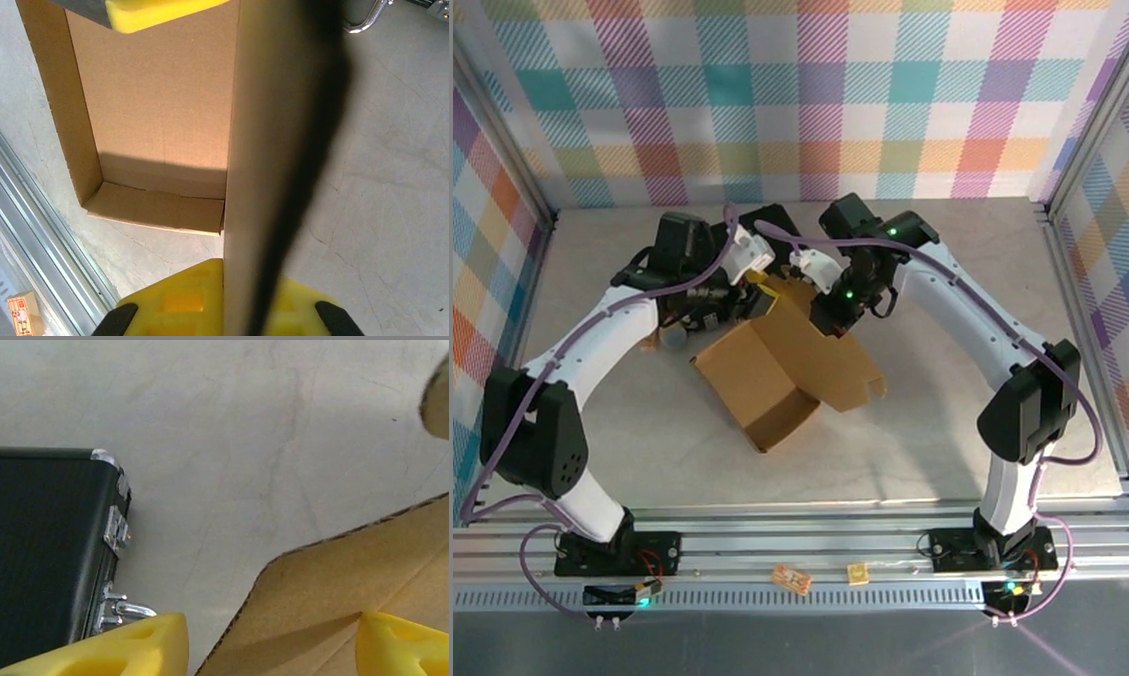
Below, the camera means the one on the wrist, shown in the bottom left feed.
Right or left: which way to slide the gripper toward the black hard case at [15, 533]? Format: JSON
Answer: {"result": "left"}
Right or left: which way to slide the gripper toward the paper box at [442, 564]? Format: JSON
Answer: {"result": "right"}
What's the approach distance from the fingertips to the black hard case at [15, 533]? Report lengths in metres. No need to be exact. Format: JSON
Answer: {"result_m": 0.14}
